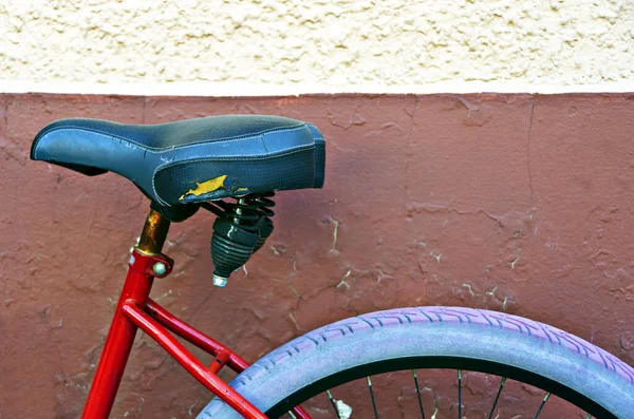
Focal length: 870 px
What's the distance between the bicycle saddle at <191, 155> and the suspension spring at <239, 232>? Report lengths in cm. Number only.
8.5
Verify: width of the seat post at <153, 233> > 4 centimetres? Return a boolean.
False
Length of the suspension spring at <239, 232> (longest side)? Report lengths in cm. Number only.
9.0
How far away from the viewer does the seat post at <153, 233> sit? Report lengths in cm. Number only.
82.0
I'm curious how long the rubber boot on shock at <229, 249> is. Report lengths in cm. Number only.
5.7
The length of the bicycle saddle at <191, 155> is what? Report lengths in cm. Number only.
25.2
